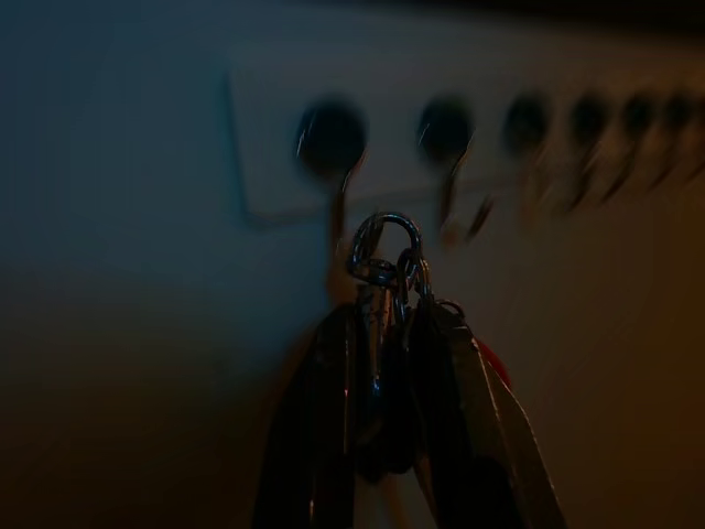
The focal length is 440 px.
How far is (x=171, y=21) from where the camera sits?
92mm

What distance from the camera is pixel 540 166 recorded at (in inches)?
6.44

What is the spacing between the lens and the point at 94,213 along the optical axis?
89 millimetres

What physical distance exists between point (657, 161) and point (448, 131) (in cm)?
14.2

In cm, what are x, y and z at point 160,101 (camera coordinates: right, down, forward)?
(-4.1, -3.5, 9.2)

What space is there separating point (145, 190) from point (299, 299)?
0.147ft

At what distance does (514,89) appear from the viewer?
15.1 centimetres

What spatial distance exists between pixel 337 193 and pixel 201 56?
0.148ft

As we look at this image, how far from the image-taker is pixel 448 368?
7.8cm

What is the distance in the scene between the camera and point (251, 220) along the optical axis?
4.17 inches

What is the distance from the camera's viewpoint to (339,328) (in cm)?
8.9

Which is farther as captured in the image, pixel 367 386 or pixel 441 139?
pixel 441 139

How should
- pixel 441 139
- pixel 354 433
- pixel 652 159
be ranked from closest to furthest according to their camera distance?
pixel 354 433 < pixel 441 139 < pixel 652 159

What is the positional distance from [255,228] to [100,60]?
46 mm

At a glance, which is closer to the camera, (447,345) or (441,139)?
(447,345)

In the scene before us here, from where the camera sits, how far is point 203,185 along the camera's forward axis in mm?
99

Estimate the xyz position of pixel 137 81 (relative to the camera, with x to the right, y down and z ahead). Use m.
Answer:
(-0.044, -0.038, 0.090)

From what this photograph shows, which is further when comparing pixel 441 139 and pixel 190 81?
pixel 441 139

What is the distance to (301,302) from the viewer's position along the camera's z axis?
115 mm

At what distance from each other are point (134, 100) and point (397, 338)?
0.075 meters

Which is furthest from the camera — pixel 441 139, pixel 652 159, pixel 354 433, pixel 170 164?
pixel 652 159

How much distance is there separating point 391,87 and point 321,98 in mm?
23

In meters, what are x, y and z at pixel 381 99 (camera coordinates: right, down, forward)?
(0.008, -0.046, 0.121)
